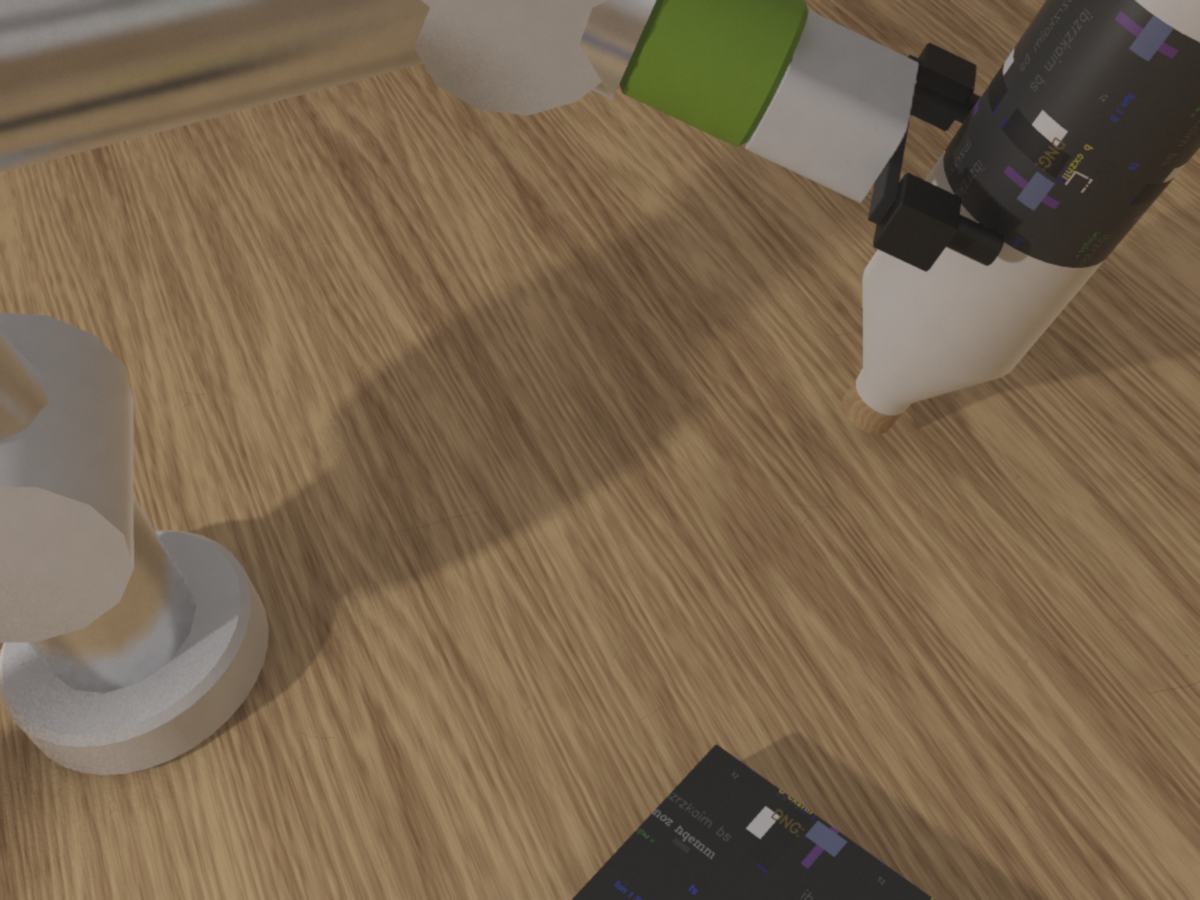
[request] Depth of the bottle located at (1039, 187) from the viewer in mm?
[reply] 602
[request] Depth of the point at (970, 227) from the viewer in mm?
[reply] 610
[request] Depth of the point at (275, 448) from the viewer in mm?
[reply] 848
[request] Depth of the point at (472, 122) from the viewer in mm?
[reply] 1041
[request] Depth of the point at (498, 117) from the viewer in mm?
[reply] 1039
